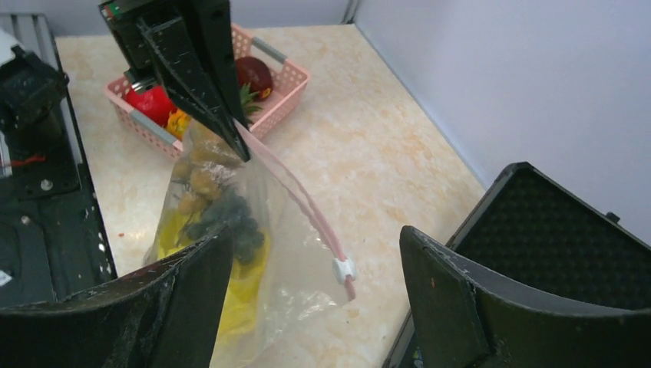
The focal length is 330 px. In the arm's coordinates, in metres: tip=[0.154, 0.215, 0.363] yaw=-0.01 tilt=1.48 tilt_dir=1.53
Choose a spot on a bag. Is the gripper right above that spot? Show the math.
Bag: at (256, 188)
Spot straight below the gripper: (235, 350)
Error right in the image ≈ -0.020 m (measured parallel to the ground, though from here the point appears right of the landing spot)
Error up in the image ≈ 0.087 m
Image right, in the arm's axes = (cos(yaw), sin(yaw)) = (cos(-0.01), sin(-0.01)) = (1.000, -0.010)
Image up, in the arm's axes = (-sin(yaw), cos(yaw)) = (0.010, 1.000)
Move = error right × image right + error up × image up = -0.020 × (1.000, -0.010) + 0.087 × (0.010, 1.000) = (-0.019, 0.087) m
Target = tip + move = (0.154, 0.215) + (-0.019, 0.087) = (0.135, 0.302) m
Distance to move = √((-0.019)² + 0.087²) = 0.089 m
Lined up (within 0.02 m)? 0.089 ≥ 0.02, so no
